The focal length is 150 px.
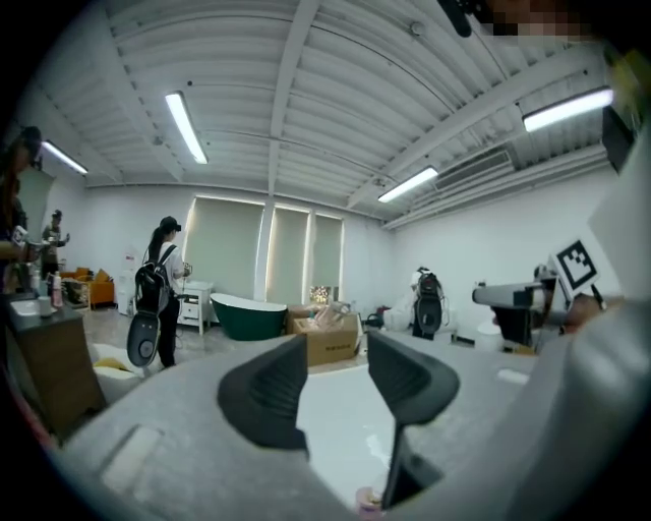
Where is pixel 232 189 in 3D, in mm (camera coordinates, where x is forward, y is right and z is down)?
(2852, -2185, -1439)

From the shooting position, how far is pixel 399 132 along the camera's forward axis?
5.210ft

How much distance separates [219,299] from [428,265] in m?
4.186

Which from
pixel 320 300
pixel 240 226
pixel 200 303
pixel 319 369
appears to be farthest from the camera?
pixel 320 300

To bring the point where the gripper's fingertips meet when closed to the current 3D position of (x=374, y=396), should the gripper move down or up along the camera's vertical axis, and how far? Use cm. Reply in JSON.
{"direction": "down", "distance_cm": 89.6}

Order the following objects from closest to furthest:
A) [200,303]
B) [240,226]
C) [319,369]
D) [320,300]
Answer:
1. [319,369]
2. [200,303]
3. [240,226]
4. [320,300]

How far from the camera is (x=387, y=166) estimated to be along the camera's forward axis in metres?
2.222

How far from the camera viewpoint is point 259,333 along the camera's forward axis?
7.225 feet

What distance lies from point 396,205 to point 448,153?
1884 millimetres

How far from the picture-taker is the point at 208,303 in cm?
229.4

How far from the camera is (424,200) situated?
293.5 centimetres

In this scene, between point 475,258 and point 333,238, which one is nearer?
point 475,258

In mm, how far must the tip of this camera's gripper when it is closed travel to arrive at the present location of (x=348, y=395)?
1022

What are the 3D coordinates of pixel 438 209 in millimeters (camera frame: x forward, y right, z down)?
(2656, 2105, -934)

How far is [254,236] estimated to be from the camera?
3011 millimetres

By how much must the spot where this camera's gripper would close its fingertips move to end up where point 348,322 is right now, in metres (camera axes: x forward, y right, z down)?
(1.835, 0.195, 0.826)

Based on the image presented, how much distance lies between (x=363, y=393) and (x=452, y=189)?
124.73 inches

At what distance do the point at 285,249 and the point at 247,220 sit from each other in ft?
3.376

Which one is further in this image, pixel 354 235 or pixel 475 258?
pixel 354 235

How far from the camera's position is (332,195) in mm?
3407

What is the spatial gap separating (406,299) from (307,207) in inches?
124.05

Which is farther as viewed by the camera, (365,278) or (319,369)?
(365,278)

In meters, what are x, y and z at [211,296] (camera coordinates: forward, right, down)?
(2.084, -1.985, 0.664)

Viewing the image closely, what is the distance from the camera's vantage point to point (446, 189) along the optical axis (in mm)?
2317

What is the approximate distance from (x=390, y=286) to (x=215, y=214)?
465.1 centimetres

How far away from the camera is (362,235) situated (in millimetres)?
3978

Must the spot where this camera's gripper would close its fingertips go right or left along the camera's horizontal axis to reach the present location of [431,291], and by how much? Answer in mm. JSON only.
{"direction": "right", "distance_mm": 1298}
